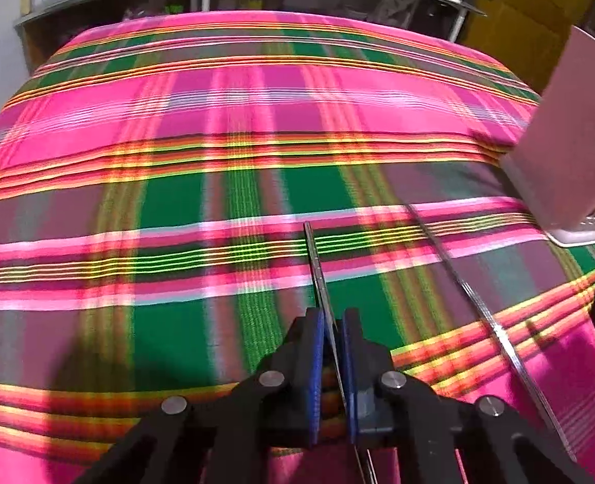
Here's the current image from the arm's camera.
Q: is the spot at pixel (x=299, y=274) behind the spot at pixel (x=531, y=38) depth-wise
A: no
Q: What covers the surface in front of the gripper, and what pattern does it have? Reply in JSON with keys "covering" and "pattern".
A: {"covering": "cloth", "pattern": "plaid"}
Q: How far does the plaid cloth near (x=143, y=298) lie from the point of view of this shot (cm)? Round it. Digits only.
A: 13
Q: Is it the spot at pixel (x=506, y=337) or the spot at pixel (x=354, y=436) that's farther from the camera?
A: spot at pixel (x=506, y=337)
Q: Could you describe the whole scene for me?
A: A dark gripper with blue on the inner sides of its jaws reaches over a bright plaid cloth in pink, green, yellow and other colours. One thin metallic stick is at the jaws and another similar stick lies to the right. Part of a pale pink object stands at the right edge, and there is some clutter in the background.
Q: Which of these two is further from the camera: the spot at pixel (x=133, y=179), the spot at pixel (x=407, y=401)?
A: spot at pixel (x=133, y=179)
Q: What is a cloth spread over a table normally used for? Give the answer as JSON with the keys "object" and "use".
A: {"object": "tablecloth", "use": "covering a table to protect or decorate it"}
